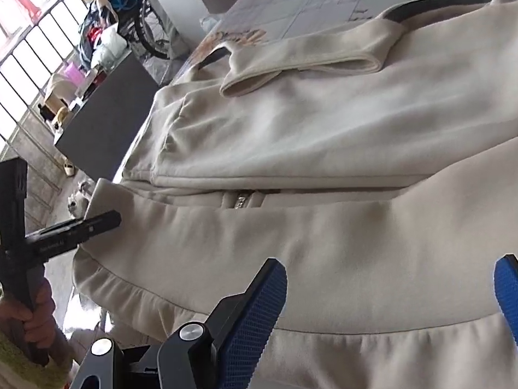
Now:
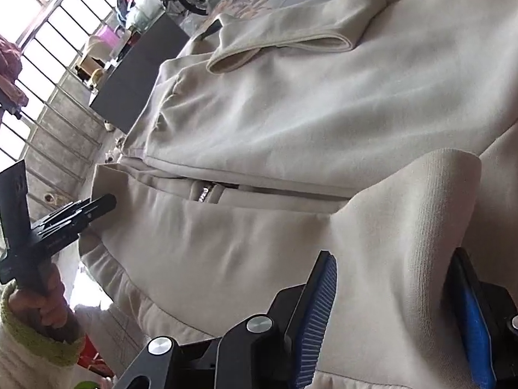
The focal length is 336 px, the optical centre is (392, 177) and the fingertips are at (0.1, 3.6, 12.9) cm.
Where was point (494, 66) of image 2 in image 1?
[509, 78]
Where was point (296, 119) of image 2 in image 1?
[341, 126]
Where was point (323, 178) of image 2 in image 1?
[388, 169]
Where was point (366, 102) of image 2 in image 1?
[412, 108]
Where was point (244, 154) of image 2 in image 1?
[294, 158]
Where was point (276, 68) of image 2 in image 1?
[298, 89]
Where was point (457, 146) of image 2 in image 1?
[501, 133]
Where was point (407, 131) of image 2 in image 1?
[454, 127]
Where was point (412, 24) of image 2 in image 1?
[432, 49]
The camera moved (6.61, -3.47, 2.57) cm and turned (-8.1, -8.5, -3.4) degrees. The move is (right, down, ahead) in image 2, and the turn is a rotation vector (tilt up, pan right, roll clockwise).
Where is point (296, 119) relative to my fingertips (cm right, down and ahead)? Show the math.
Match in image 1: (341, 126)
Lens distortion: small
Corrected for the turn = (341, 126) rotated by (8.1, 8.5, 3.4) degrees = (395, 75)
Disparity in x = 395 - 296 = 99 px
Pixels from centre = 395 - 392 = 3 px
Depth = (focal length * move right - pixels from centre * move ahead) / disparity = (336 * 6.61 - 3 * 2.57) / 99 = (2220.96 - 7.71) / 99 = 2213.25 / 99 = 22.4 cm
Right of the camera ≈ -6.6 cm
Down from the camera ≈ -4.0 cm
Offset = (right, down, depth) - fingertips = (-6.6, -4.0, 22.4) - (0.1, 3.6, 12.9) = (-6.7, -7.6, 9.5) cm
Between the fingers? no
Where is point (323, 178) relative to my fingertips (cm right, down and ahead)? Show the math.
Match in image 1: (388, 169)
Lens distortion: small
Corrected for the turn = (388, 169) rotated by (8.1, 8.5, 3.4) degrees = (440, 122)
Disparity in x = 440 - 323 = 117 px
Pixels from centre = 440 - 392 = 48 px
Depth = (focal length * move right - pixels from centre * move ahead) / disparity = (336 * 6.61 - 48 * 2.57) / 117 = (2220.96 - 123.36) / 117 = 2097.6 / 117 = 17.9 cm
Right of the camera = (x - centre x) * depth / focal length = (323 - 392) * 17.9 / 336 = -3.7 cm
Down from the camera = (y - centre y) * depth / focal length = (178 - 177) * 17.9 / 336 = 0.1 cm
Offset = (right, down, depth) - fingertips = (-3.7, 0.1, 17.9) - (0.1, 3.6, 12.9) = (-3.8, -3.5, 5.0) cm
Between the fingers? no
